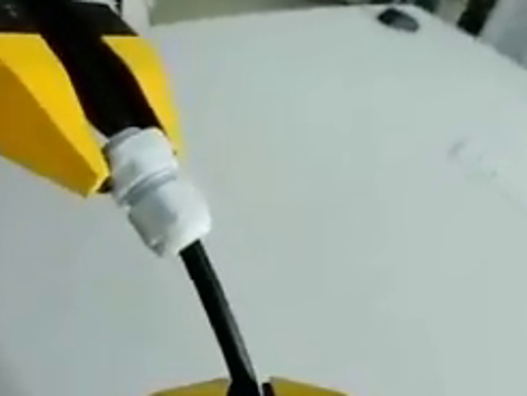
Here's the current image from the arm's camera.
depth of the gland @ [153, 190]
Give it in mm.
I'd say 110 millimeters.
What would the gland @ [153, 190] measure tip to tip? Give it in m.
I'd say 0.03 meters.
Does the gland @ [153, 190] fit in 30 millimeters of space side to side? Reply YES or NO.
YES.
